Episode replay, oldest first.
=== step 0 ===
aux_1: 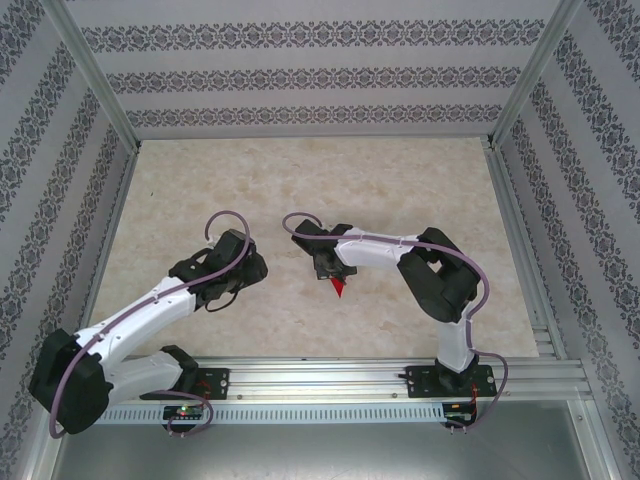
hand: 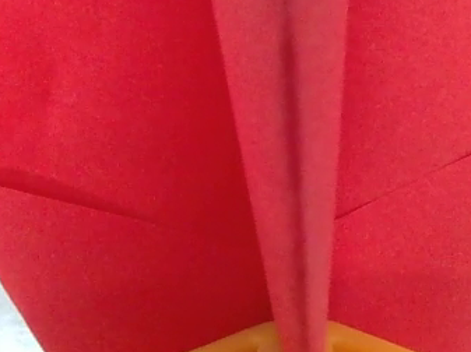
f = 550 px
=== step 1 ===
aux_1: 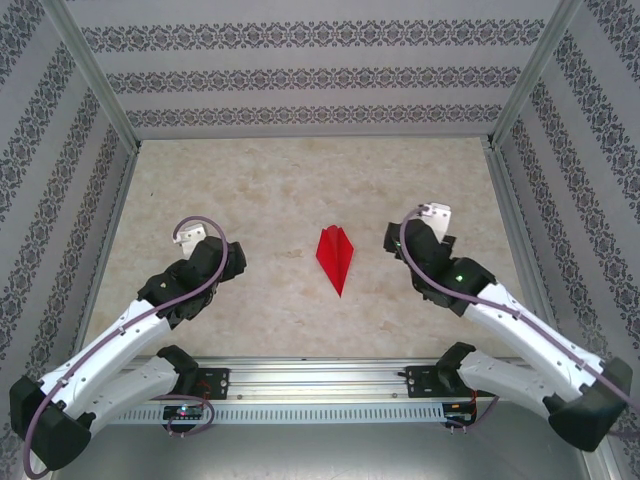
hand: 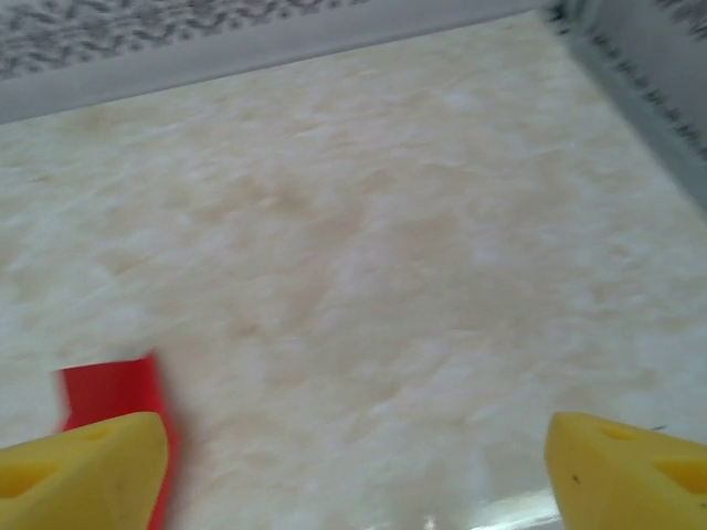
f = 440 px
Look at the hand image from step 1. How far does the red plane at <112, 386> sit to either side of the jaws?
Left by 171 mm.

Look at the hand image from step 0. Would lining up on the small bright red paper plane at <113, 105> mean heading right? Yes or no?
No.

